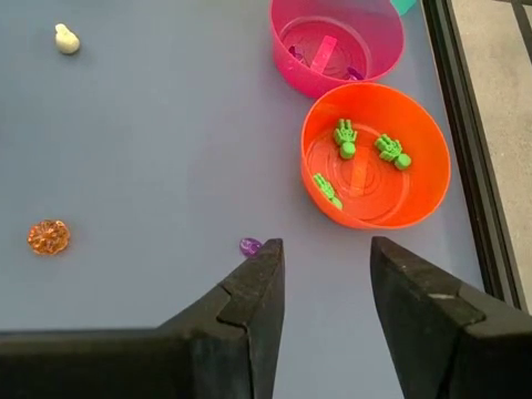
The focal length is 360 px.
Question: Estimate the sideways and vertical offset of the pink bowl at (x=338, y=37) from the gripper's line of sight. Roughly is fine. Tell me briefly.
Answer: Just 35 mm to the right and 79 mm up.

Question: Tell me if the orange bowl at (x=389, y=197) is further right than the fingers. (Y/N)
Answer: Y

